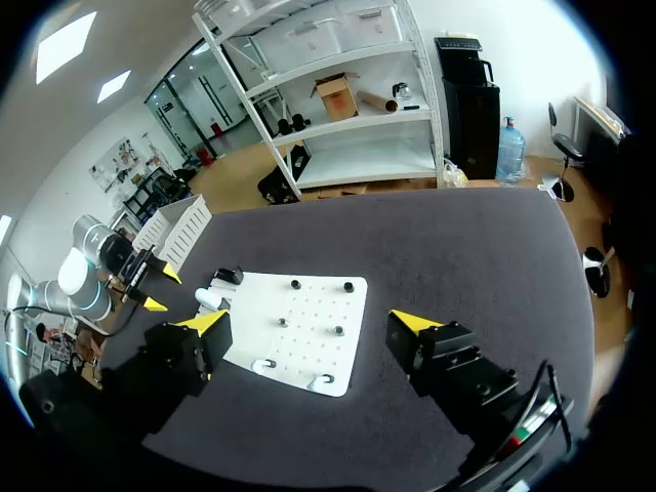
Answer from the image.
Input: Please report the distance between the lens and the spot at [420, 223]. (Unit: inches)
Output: approx. 12.4 inches
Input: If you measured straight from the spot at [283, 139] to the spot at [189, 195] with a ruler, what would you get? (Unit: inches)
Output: approx. 70.1 inches
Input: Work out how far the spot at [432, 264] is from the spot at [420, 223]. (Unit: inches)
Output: approx. 3.1 inches
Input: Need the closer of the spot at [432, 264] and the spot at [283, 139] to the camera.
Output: the spot at [432, 264]
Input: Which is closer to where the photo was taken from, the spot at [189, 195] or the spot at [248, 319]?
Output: the spot at [248, 319]
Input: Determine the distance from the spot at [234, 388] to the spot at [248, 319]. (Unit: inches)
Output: approx. 4.5 inches
